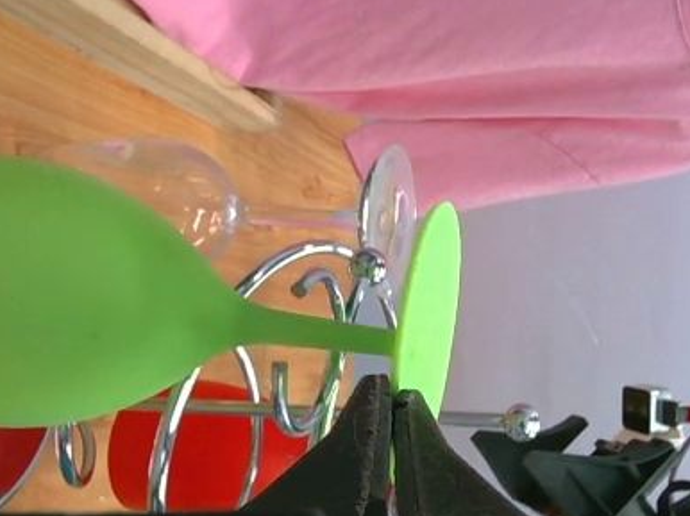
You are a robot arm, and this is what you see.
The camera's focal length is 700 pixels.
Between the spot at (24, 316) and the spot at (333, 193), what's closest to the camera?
The spot at (24, 316)

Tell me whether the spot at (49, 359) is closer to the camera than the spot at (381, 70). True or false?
True

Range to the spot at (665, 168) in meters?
0.550 metres

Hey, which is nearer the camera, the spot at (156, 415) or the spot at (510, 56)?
The spot at (156, 415)

